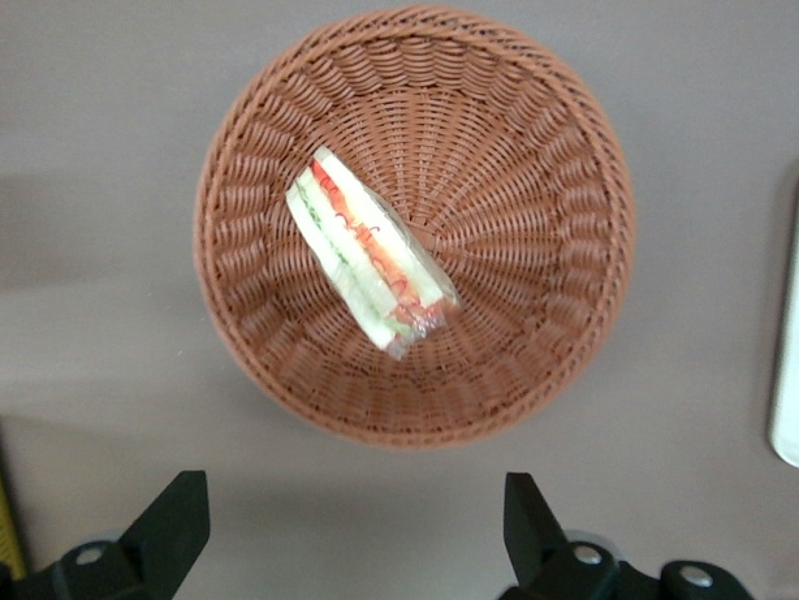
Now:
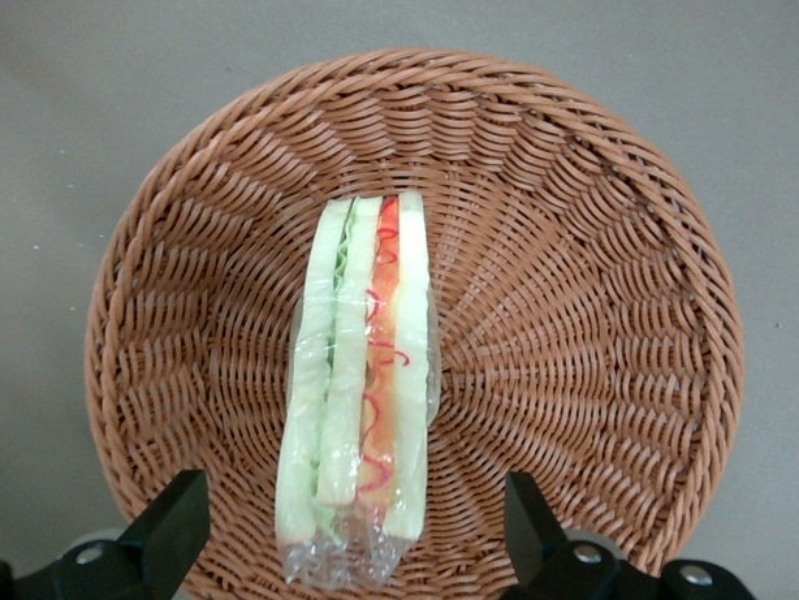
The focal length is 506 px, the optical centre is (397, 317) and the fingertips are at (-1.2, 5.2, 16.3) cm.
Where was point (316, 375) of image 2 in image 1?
[343, 271]
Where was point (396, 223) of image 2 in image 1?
[324, 172]
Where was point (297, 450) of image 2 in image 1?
[359, 308]
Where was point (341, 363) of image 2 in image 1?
[350, 257]
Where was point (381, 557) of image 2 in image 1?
[430, 317]
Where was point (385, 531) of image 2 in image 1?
[424, 304]
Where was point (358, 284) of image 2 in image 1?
[329, 216]
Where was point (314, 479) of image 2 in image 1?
[375, 311]
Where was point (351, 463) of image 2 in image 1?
[385, 291]
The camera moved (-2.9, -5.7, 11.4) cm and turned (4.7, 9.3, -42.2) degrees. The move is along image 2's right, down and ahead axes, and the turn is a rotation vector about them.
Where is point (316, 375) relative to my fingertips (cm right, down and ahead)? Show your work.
Match in image 1: (343, 271)
Lens distortion: small
Without the rotation = (343, 271) rotated by (-4.7, -9.3, 42.2) degrees = (297, 254)
Shift in y = 254 - 375 = -121 px
Pixels from centre = 254 - 317 = -63 px
Depth = (focal length * move down - pixels from centre * move ahead) / shift = (506 * (-5.7) - (-63) * 11.4) / (-121) = (-2884.2 - (-718.2)) / (-121) = -2166 / (-121) = 17.9 cm
Right of the camera = (x - centre x) * depth / focal length = (316 - 397) * 17.9 / 506 = -2.9 cm
Down from the camera = (y - centre y) * depth / focal length = (375 - 317) * 17.9 / 506 = 2.1 cm
From the fingertips = (right, down, depth) - fingertips = (-2.9, 2.1, 17.9) - (-1.2, 5.2, 16.3) = (-1.7, -3.1, 1.6) cm
Would the fingertips close on that exact spot? no
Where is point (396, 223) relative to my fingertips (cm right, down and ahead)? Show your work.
Match in image 1: (324, 172)
Lens distortion: small
Without the rotation = (324, 172) rotated by (-4.7, -9.3, 42.2) degrees = (351, 170)
Shift in y = 170 - 223 = -53 px
Pixels from centre = 170 - 317 = -147 px
Depth = (focal length * move down - pixels from centre * move ahead) / shift = (506 * (-5.7) - (-147) * 11.4) / (-53) = (-2884.2 - (-1675.8)) / (-53) = -1208.4 / (-53) = 22.8 cm
Right of the camera = (x - centre x) * depth / focal length = (396 - 397) * 22.8 / 506 = 0.0 cm
Down from the camera = (y - centre y) * depth / focal length = (223 - 317) * 22.8 / 506 = -4.2 cm
From the fingertips = (right, down, depth) - fingertips = (0.0, -4.2, 22.8) - (-1.2, 5.2, 16.3) = (1.2, -9.4, 6.5) cm
Would the fingertips close on that exact spot? no
